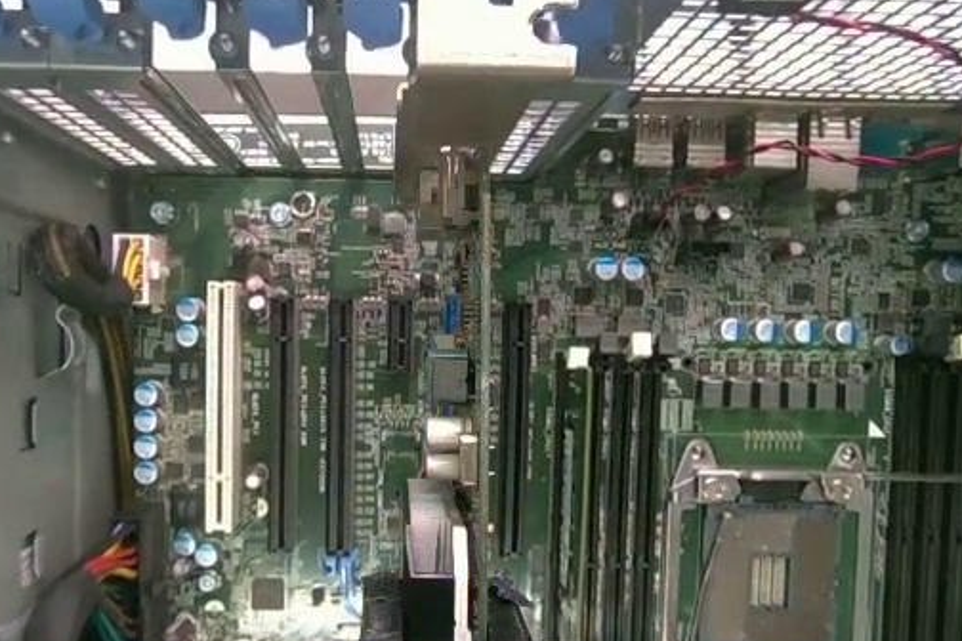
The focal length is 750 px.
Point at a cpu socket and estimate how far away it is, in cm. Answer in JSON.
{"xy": [768, 575], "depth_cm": 27.3}
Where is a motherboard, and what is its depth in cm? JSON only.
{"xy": [371, 262], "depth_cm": 26.7}
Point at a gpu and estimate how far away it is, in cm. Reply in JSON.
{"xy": [434, 559], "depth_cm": 13.6}
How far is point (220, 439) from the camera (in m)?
0.256
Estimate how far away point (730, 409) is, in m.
0.271
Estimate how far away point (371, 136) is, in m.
0.217
